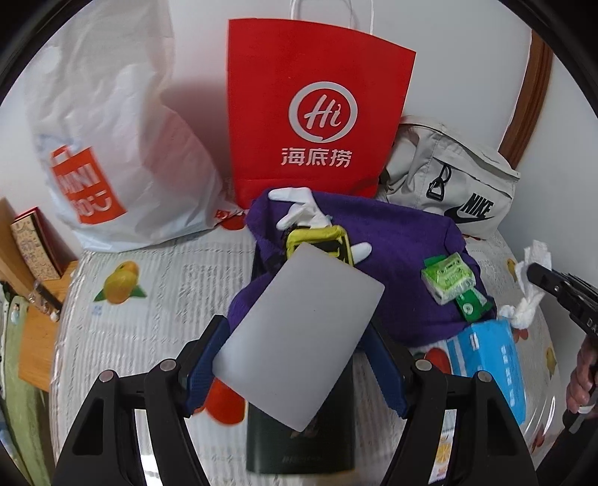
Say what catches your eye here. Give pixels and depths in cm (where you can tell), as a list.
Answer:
- red paper bag (318, 112): 23.2 cm
- white plastic bag (112, 150): 13.5 cm
- blue tissue box (493, 359)
- flat pale grey sheet (299, 310): 10.0 cm
- purple cloth (404, 243): 33.0 cm

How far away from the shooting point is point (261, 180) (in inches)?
12.05

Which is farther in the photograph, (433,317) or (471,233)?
(471,233)

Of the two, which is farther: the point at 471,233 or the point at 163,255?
the point at 471,233

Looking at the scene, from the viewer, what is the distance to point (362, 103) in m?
0.227

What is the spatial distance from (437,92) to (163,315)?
59.8 centimetres

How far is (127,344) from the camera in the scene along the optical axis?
19.3cm

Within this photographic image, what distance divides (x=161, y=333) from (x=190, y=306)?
0.154 ft

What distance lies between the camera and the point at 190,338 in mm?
214

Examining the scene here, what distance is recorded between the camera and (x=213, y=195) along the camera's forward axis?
0.957 feet

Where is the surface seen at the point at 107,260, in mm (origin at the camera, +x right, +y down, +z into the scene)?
(-273, 1, 250)

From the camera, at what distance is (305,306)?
0.332 feet

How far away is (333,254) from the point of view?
0.250 m

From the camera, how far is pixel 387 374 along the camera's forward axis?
7.8 centimetres

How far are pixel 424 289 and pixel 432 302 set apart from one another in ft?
0.072

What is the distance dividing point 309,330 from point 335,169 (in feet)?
0.873

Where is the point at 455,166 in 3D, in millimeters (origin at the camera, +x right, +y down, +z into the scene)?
(255, -149, 279)

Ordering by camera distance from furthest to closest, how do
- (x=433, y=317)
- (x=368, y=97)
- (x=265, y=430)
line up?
(x=433, y=317), (x=368, y=97), (x=265, y=430)
